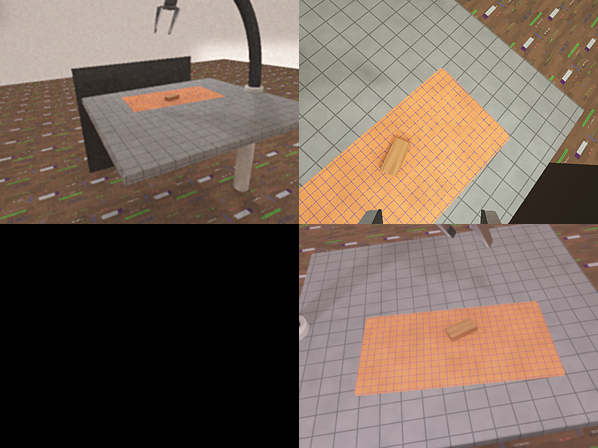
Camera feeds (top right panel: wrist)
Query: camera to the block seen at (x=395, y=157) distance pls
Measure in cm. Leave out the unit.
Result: 40.3
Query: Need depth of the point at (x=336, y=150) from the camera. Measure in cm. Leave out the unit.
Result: 40.9
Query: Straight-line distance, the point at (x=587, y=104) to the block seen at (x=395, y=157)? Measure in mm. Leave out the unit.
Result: 1303
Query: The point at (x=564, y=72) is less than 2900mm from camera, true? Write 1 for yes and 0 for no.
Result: 1
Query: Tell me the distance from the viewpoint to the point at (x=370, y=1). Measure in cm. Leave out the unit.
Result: 49.3
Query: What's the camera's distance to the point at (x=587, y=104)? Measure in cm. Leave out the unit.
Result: 124.5
